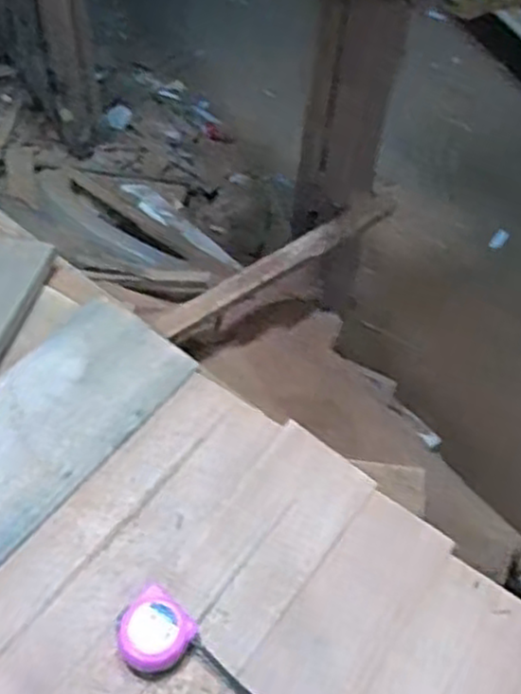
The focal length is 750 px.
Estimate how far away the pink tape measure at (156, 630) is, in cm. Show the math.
Endpoints: (181, 606), (124, 663)
Physical span ≈ 7.7 cm
Span in the image = √((181 − 124)² + (663 − 606)²) = 81 px
Depth = focal length × physical span ÷ span in the image = 750 × 7.7 ÷ 81 = 71.3 cm
